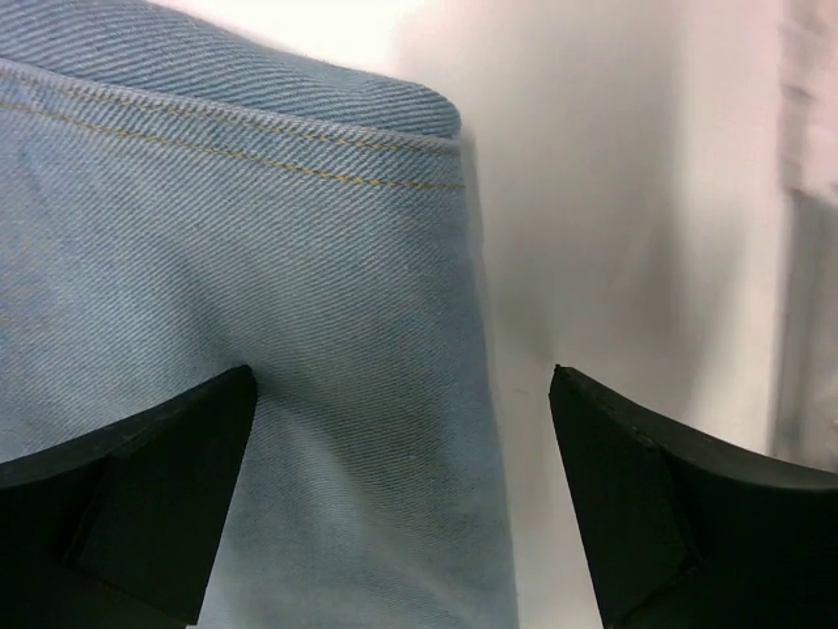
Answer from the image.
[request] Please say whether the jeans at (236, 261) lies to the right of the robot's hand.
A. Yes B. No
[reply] B. No
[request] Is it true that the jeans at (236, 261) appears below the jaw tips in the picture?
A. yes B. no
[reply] B. no
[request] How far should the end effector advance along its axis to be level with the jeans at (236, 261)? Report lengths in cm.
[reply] 1.0 centimeters
